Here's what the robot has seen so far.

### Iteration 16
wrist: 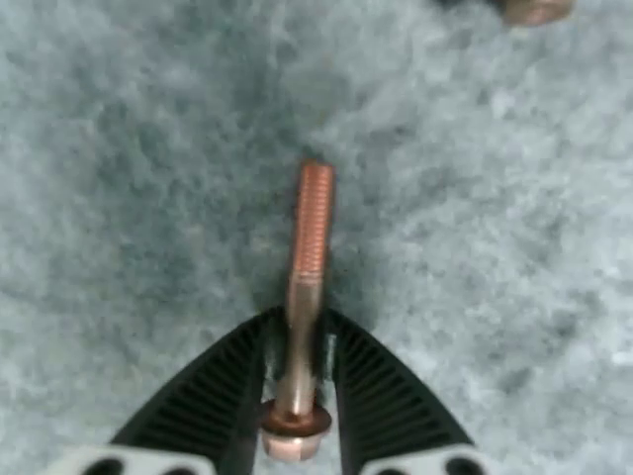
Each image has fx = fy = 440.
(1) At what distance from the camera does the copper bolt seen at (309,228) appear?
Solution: ~10.4 centimeters
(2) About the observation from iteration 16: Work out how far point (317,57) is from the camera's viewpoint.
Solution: ~10.6 centimeters

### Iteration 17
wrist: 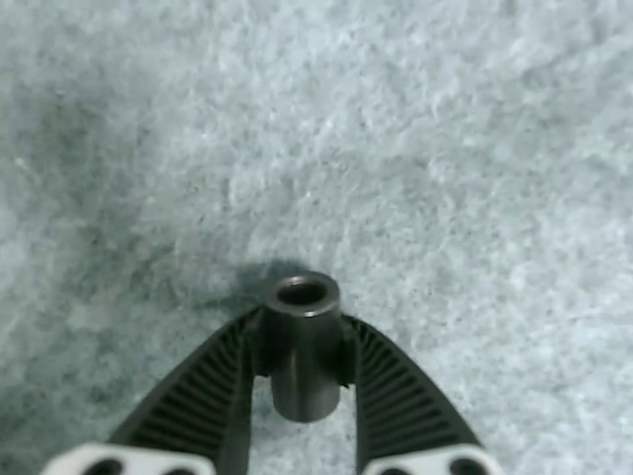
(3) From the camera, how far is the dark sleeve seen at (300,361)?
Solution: ~10.9 centimeters

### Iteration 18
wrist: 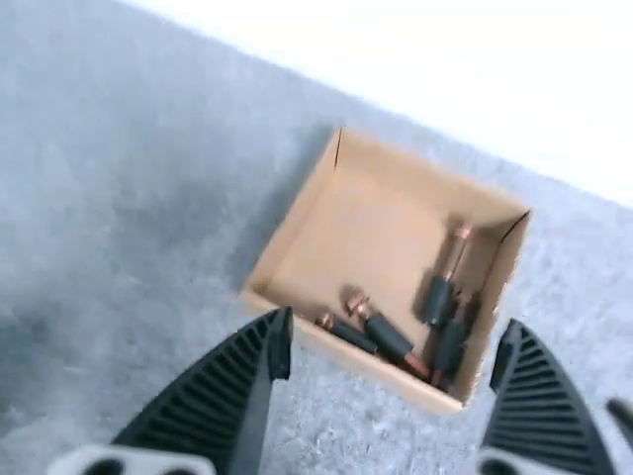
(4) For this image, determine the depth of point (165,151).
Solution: ~38.4 centimeters
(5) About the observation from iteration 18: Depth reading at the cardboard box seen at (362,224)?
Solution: ~36.2 centimeters
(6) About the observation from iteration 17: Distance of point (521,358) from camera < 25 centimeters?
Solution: yes

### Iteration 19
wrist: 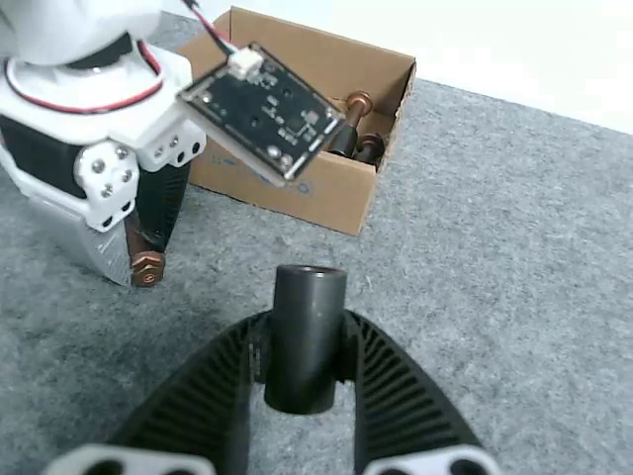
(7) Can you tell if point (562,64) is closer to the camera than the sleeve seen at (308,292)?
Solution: no
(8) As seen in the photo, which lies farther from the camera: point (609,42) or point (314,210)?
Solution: point (609,42)
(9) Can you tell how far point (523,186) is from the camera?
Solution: ~33.6 centimeters
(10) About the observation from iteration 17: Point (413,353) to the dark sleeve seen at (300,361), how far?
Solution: ~3.7 centimeters
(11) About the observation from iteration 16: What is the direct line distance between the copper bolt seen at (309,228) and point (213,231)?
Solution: ~2.7 centimeters
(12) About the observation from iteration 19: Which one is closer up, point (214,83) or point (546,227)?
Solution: point (214,83)
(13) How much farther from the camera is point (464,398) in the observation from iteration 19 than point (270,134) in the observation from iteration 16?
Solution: 10.1 centimeters
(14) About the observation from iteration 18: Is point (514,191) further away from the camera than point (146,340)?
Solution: yes
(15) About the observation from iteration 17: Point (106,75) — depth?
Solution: ~14.2 centimeters
